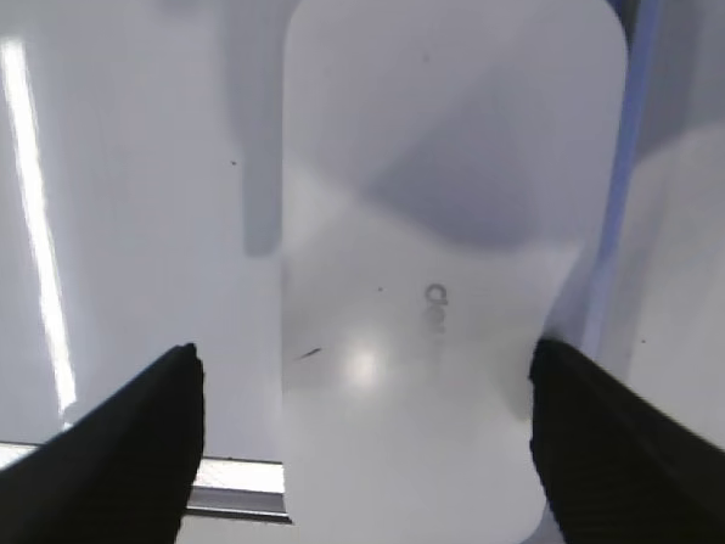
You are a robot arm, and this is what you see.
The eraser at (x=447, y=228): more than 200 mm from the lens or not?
No.
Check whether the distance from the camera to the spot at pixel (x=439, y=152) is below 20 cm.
Yes.
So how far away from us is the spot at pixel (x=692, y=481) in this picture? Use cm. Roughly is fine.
7 cm.
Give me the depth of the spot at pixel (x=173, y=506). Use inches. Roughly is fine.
4 in.
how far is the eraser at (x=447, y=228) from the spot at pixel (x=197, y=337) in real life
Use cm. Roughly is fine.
9 cm.
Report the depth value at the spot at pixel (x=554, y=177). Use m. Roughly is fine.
0.11 m.
